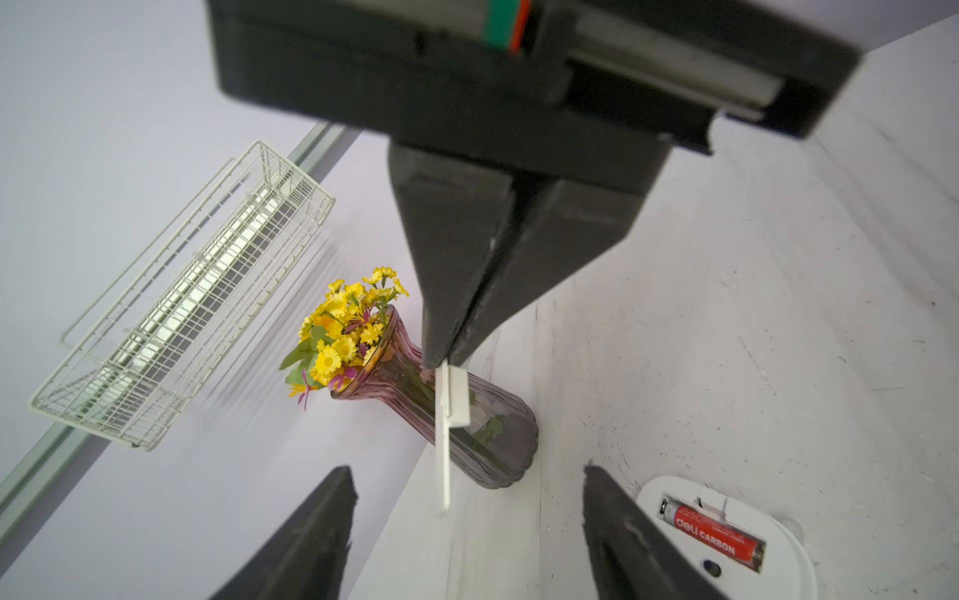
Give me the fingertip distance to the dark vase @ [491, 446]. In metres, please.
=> Estimated at 0.274 m.
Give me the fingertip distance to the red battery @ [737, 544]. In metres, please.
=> Estimated at 0.195 m.
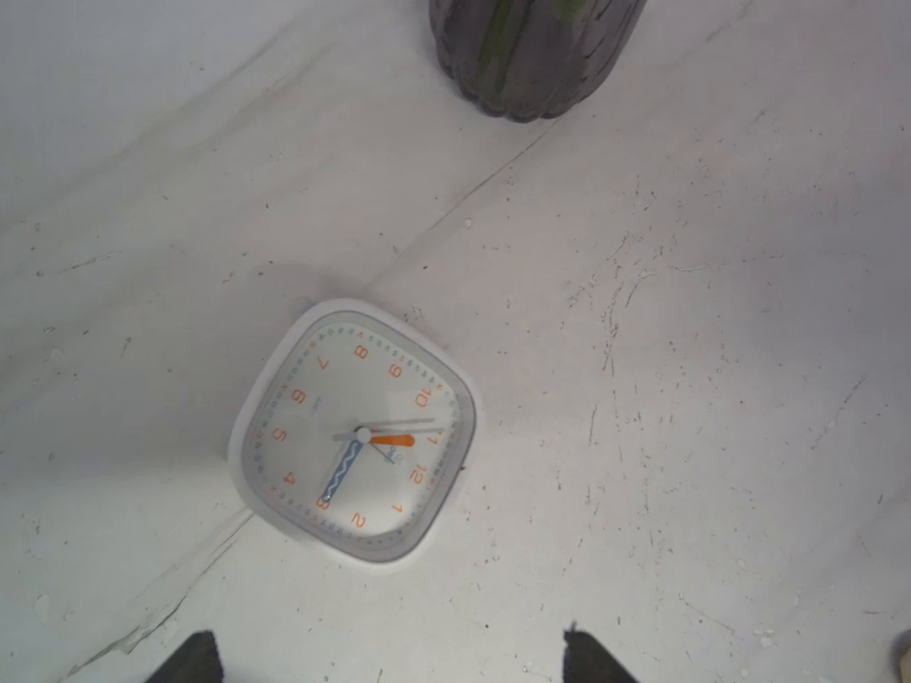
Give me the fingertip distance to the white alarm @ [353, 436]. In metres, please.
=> Estimated at 0.097 m.
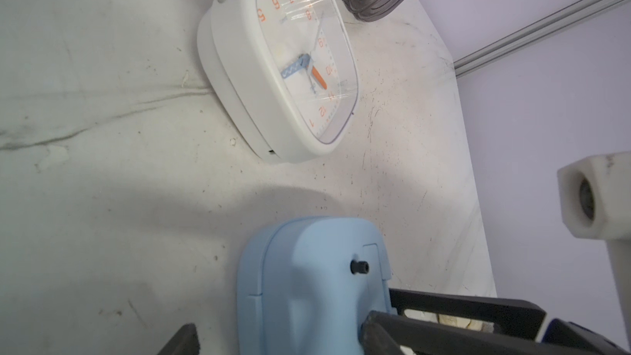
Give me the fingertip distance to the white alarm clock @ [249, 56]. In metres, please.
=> Estimated at 0.105 m.
